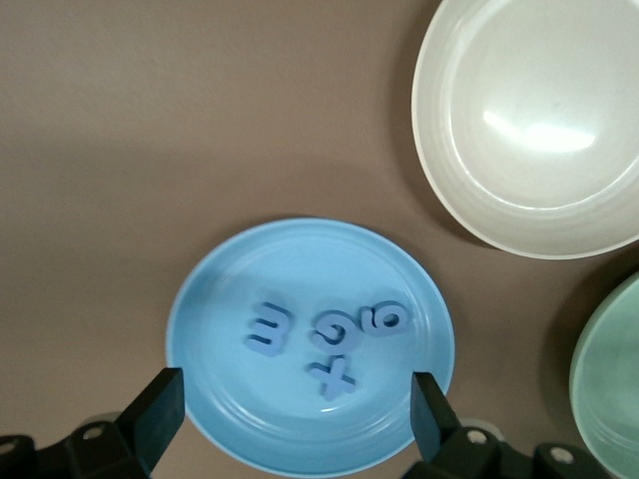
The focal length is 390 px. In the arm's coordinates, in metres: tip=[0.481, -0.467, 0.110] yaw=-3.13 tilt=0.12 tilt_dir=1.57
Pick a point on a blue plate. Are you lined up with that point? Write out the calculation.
Blue plate: at (305, 323)
Going straight down, the gripper lands at: (308, 297)
Offset right in the picture ≈ -0.003 m
Offset up in the picture ≈ -0.021 m
Picture right, in the arm's axes = (cos(yaw), sin(yaw)) = (cos(-3.13), sin(-3.13)) = (-1.000, -0.012)
Picture up, in the arm's axes = (-sin(yaw), cos(yaw)) = (0.012, -1.000)
Move = offset right * picture right + offset up * picture up = -0.003 * (-1.000, -0.012) + (-0.021) * (0.012, -1.000) = (0.003, 0.021) m
Goal = tip + move = (0.481, -0.467) + (0.003, 0.021) = (0.484, -0.446) m
Length of the move = sqrt(0.003^2 + 0.021^2) = 0.021 m
Lined up (within 0.02 m)? 0.021 >= 0.02, so no
